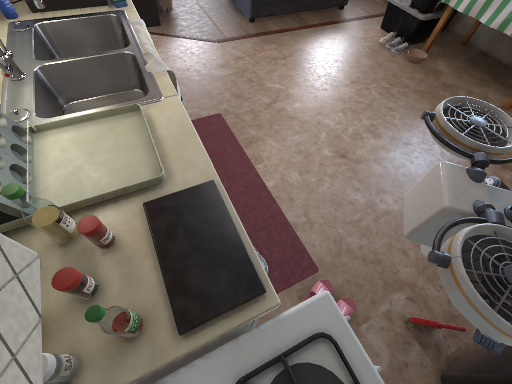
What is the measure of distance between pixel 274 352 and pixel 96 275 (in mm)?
423

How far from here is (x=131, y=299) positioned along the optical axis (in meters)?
0.54

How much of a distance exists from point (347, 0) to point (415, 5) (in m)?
1.01

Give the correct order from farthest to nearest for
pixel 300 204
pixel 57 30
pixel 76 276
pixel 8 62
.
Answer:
pixel 300 204 → pixel 57 30 → pixel 8 62 → pixel 76 276

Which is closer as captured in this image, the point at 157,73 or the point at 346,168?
the point at 157,73

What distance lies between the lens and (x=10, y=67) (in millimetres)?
864

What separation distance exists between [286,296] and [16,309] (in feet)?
4.60

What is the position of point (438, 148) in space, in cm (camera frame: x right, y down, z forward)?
(157.3, -37.5, 214.7)

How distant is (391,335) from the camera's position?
1318mm

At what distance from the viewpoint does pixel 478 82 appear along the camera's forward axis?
2793 mm

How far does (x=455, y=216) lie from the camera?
76.5cm

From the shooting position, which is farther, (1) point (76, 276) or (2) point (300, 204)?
(2) point (300, 204)

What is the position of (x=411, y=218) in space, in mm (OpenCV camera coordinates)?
(582, 99, 932)

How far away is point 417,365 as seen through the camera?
125.0 cm

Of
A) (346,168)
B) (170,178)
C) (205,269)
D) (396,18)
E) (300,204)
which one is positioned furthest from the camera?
(396,18)

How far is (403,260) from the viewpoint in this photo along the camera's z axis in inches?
61.28

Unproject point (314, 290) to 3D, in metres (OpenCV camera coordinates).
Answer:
(0.319, 0.536, 1.357)

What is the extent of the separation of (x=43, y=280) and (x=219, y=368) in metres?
0.43

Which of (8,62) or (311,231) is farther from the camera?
(311,231)

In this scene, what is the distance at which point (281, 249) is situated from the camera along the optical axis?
1.54m

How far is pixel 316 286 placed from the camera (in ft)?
4.54

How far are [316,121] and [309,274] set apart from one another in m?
1.38

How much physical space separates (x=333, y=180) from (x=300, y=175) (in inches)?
9.85
